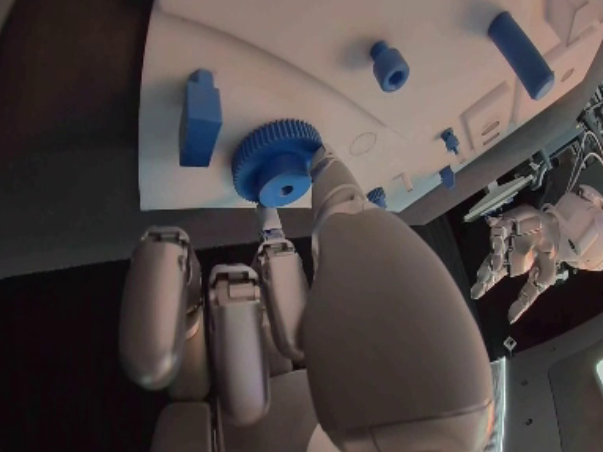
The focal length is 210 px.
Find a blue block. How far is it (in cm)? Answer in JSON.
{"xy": [200, 120], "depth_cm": 5.9}
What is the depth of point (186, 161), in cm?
6.9
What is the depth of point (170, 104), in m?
0.07
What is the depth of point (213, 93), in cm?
6.4
